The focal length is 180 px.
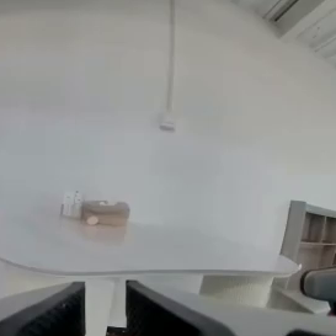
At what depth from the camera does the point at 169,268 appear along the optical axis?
0.42 metres

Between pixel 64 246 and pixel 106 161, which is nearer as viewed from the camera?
pixel 64 246

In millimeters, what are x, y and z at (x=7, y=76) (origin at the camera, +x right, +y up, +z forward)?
(-856, 575, 762)

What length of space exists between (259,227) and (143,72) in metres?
1.18

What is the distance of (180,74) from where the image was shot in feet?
3.64

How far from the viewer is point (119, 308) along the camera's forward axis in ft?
2.72

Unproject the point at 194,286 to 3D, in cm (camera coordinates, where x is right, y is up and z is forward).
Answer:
(18.7, -67.5, 98.8)

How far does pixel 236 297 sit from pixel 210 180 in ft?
2.04

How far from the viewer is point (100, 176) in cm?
88.1

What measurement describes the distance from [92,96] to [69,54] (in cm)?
31.6

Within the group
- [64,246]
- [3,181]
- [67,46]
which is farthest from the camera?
[67,46]

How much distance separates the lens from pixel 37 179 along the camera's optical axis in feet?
2.52

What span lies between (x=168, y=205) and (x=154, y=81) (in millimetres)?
691

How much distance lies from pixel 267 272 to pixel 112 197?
0.72 metres

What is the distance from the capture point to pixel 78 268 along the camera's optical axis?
30.4cm

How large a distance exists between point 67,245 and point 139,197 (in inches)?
21.31

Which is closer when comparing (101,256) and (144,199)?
(101,256)

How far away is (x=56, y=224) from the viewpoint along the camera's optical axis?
58.1cm

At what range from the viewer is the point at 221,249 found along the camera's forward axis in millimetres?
726

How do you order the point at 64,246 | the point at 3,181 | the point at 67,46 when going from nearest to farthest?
the point at 64,246, the point at 3,181, the point at 67,46

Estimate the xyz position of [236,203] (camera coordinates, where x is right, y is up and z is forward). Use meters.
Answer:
(0.420, -0.205, 1.140)

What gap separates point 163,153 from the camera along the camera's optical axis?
101.0 cm

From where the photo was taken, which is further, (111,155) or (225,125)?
(225,125)
